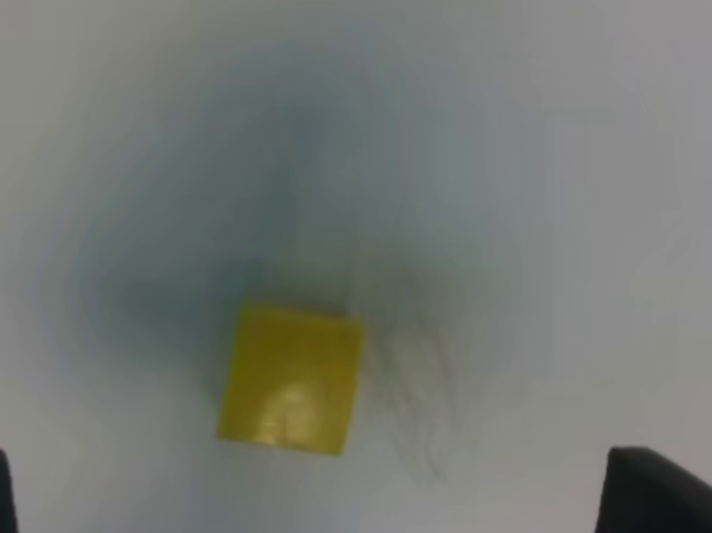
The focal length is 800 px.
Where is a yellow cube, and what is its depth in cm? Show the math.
Position in the image: (296, 359)
Edges: (281, 446), (303, 312)
Size in pixels = √((303 − 281)² + (446 − 312)²) = 136 px
True size ≈ 4.2 cm
Distance = focal length × true size ÷ size in pixels = 800 × 4.2 ÷ 136 = 24.7 cm
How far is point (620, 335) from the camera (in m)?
0.297
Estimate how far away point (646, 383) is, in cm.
29.9
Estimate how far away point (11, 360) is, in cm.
28.5
